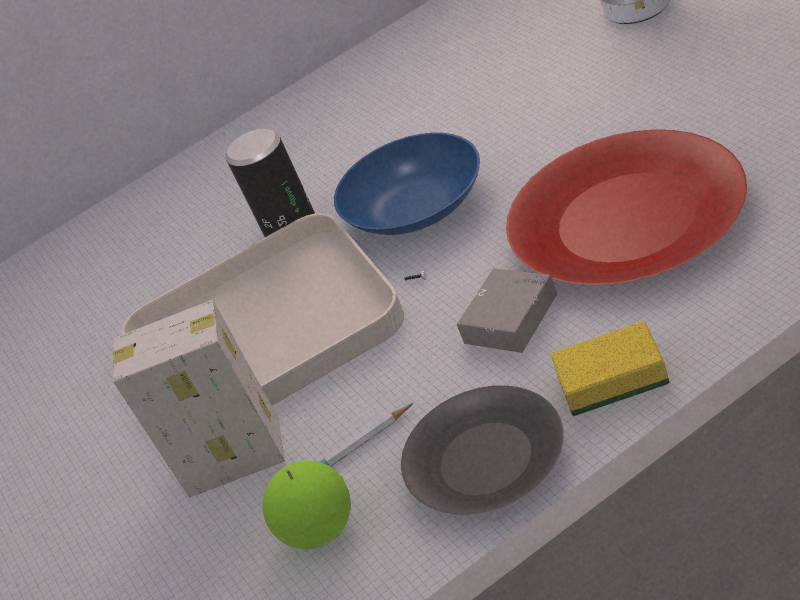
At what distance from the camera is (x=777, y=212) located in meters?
1.253

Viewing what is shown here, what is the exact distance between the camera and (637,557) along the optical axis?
0.786m

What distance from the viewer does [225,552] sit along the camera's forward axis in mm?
1150

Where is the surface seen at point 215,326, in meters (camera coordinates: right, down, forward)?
(-0.164, 0.024, 1.131)

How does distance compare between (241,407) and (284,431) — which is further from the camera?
(284,431)

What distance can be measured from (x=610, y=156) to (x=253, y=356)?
0.442m

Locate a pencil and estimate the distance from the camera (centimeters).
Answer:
(364, 437), 119.1 centimeters

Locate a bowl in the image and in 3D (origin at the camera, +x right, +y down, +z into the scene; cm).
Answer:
[408, 183], at (1.0, -13.6, 148.9)

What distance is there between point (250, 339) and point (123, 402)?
0.494 feet

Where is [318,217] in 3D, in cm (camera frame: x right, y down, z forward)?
(-9.3, -9.4, 145.8)

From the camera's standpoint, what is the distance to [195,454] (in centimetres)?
118.6

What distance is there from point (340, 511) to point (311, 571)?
61 millimetres

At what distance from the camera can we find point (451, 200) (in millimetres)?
1436

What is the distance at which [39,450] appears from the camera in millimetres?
1345

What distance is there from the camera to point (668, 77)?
148.8 cm

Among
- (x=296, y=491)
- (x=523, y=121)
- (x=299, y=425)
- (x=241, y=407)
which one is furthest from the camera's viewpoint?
(x=523, y=121)

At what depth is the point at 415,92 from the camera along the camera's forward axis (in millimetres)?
1647

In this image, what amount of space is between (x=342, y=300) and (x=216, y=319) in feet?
0.800

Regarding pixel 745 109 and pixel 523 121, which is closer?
pixel 745 109
